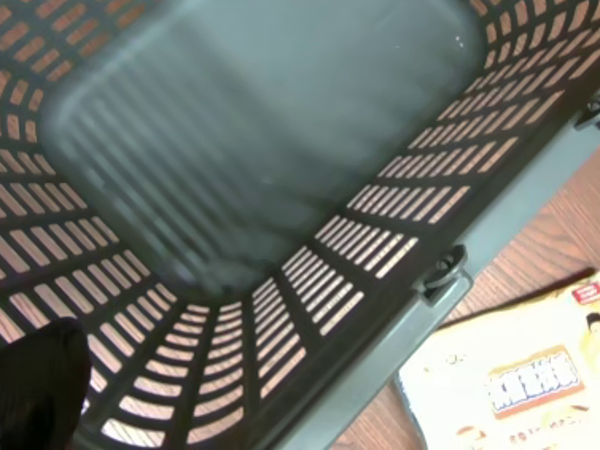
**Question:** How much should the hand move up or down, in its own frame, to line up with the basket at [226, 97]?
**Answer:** down by 7.3 centimeters

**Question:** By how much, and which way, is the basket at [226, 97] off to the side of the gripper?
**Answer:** left by 10.8 centimeters

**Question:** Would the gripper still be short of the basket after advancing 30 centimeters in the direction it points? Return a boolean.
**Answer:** true

